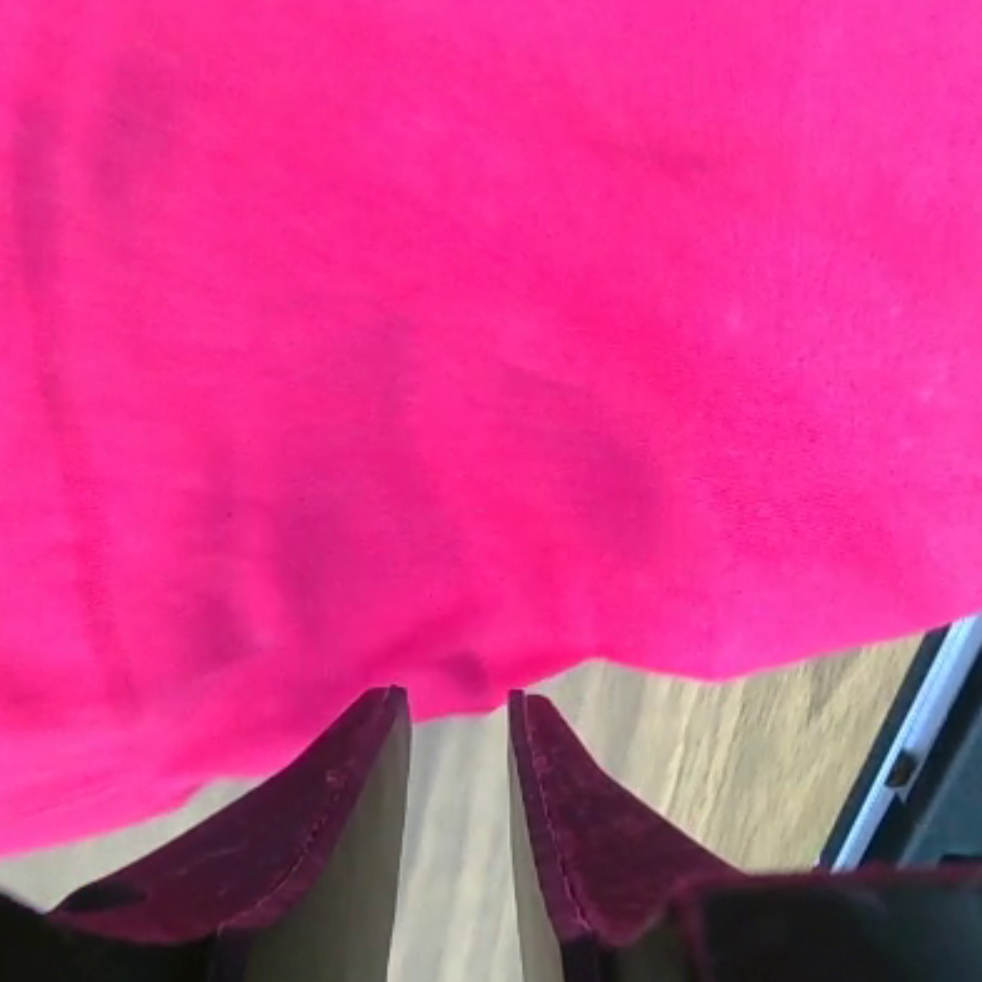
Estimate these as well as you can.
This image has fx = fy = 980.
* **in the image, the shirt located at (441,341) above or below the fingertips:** above
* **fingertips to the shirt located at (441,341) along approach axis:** 0.039m
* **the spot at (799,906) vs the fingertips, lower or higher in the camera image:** lower
